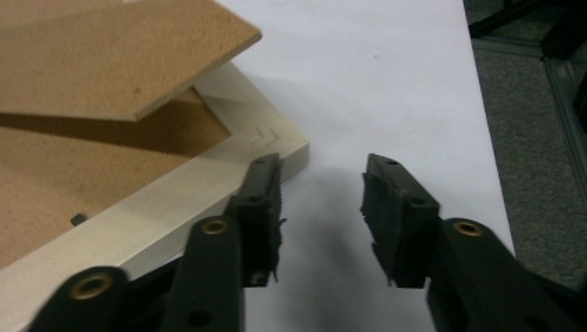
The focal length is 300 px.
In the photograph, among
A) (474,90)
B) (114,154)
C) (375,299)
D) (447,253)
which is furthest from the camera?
(474,90)

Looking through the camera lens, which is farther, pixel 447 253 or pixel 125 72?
pixel 125 72

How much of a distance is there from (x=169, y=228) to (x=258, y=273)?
4.5 cm

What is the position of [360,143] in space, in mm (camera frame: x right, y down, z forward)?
(33, -11, 148)

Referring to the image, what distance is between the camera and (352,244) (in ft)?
0.403

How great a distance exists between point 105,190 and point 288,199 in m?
0.079

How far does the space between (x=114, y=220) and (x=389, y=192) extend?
9.9 cm

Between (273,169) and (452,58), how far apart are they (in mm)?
150

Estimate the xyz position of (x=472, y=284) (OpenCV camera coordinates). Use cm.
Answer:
(3.2, 2.1, 5.3)

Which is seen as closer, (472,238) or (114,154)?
(472,238)

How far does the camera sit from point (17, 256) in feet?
0.377

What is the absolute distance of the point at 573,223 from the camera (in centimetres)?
70.0

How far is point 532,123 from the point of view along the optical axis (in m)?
0.848

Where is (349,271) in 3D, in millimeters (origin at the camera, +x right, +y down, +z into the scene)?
(22, 41, 117)

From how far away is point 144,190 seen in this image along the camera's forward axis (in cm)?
11.9

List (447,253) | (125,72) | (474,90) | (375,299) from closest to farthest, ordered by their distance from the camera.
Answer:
1. (447,253)
2. (125,72)
3. (375,299)
4. (474,90)

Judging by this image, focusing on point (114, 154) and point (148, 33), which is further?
point (114, 154)

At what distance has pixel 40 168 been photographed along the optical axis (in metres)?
0.135

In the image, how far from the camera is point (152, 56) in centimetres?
9.2

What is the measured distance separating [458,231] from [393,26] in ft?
0.548

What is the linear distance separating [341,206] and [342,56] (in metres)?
0.097

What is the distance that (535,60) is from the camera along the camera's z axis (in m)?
0.978

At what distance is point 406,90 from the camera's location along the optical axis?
0.543ft
